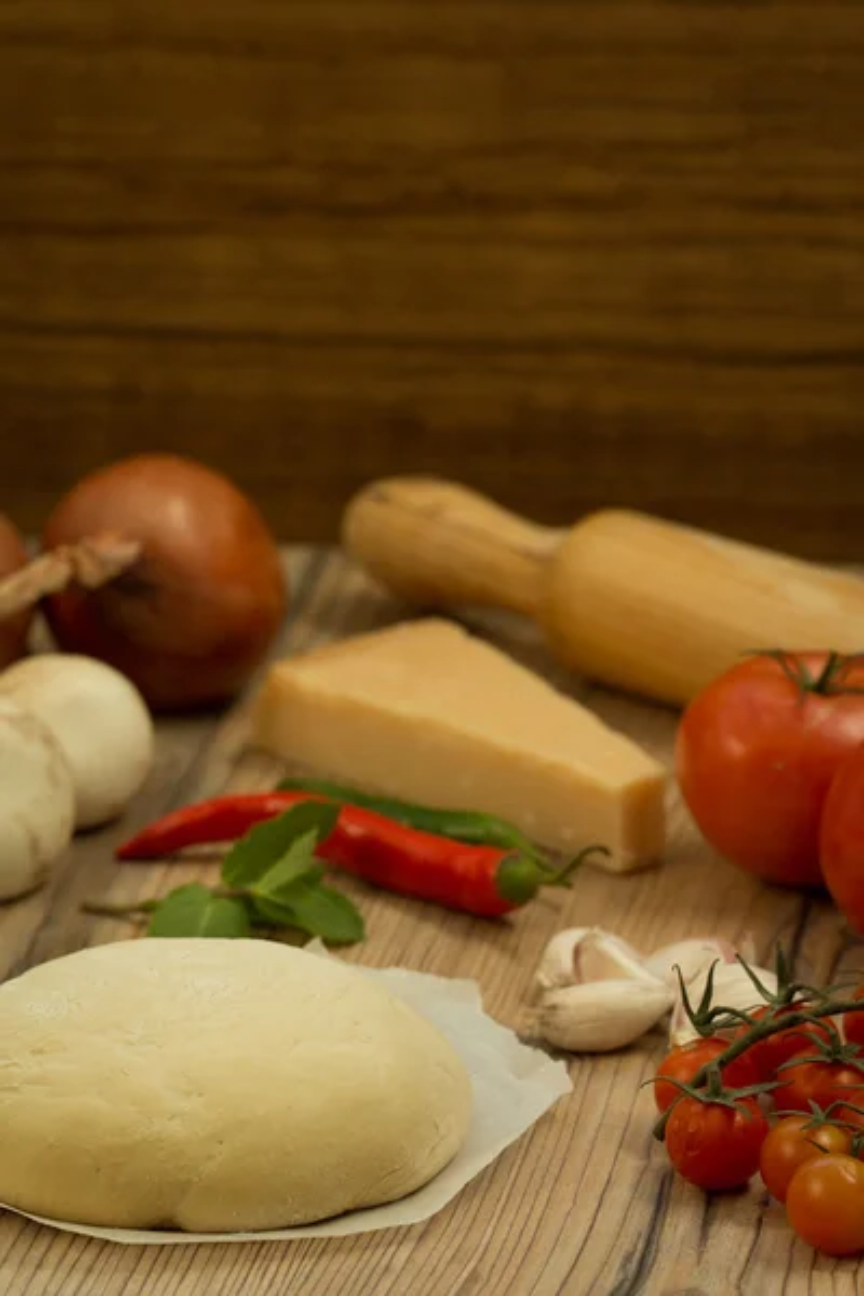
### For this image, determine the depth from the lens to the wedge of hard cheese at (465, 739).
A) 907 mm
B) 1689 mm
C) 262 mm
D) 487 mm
A) 907 mm

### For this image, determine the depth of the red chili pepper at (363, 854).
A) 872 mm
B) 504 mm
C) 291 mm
A) 872 mm

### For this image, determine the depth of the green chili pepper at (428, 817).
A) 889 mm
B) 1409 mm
A) 889 mm

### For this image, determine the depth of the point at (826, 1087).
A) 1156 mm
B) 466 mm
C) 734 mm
C) 734 mm

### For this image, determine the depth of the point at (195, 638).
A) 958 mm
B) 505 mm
A) 958 mm

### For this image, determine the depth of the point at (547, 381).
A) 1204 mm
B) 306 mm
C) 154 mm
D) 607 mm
A) 1204 mm

